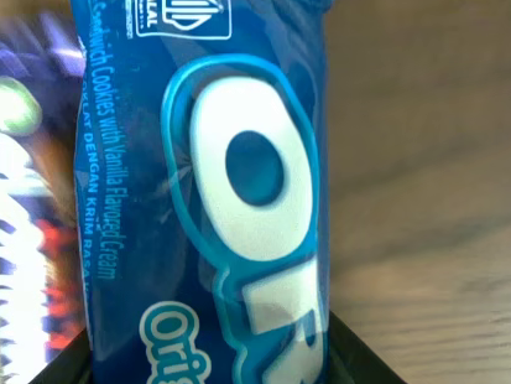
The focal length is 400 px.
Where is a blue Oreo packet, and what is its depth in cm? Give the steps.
Location: (202, 157)
Edge pixels: (78, 196), (327, 196)
Span in pixels = 327 - 78 = 249 px
Real span: about 4.3 cm
Distance = focal length * real span / span in pixels = 400 * 4.3 / 249 = 6.9 cm
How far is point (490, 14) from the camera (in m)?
0.111
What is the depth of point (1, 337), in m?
0.133
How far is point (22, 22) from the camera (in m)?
0.117
